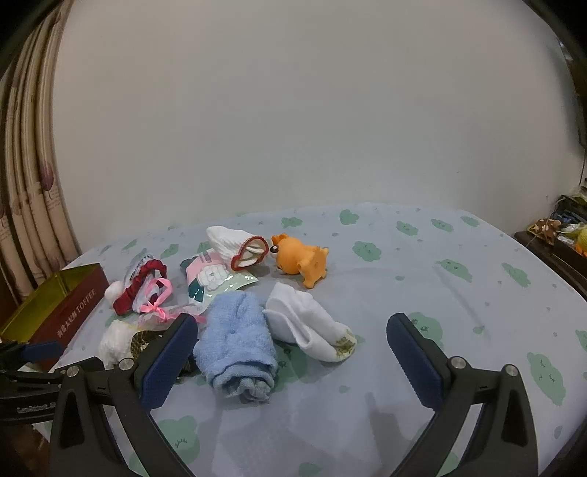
lens-to-pixel x=198, y=179 distance ... 21 inches.
lens-to-pixel x=149, y=335 distance ... 7 inches.
lens-to-pixel x=123, y=310 distance ... 9 inches.
lens-to-pixel x=322, y=212 distance ... 20 inches.
lens-to-pixel x=338, y=83 distance ... 16 inches.
lens-to-pixel x=302, y=332 distance ... 6 inches.
